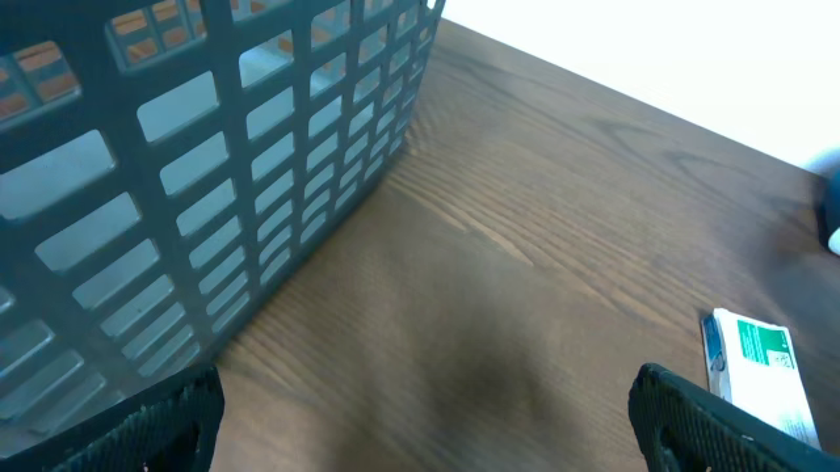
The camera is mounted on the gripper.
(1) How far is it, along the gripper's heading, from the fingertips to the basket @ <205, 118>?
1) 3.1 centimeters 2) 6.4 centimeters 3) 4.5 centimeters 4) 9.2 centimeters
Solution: 2)
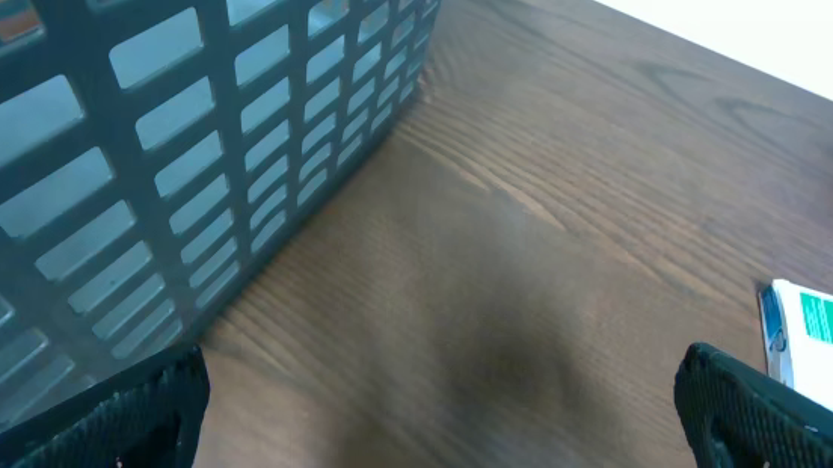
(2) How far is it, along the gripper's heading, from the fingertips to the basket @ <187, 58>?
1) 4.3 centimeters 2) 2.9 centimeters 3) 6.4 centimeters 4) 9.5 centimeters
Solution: 3)
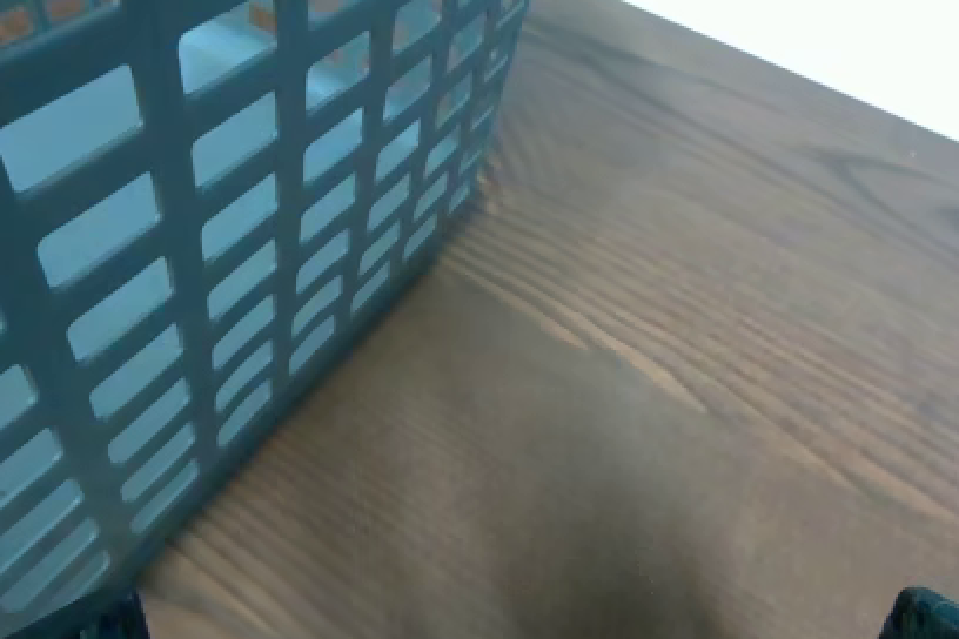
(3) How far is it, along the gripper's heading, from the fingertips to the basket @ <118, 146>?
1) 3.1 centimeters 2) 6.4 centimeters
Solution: 2)
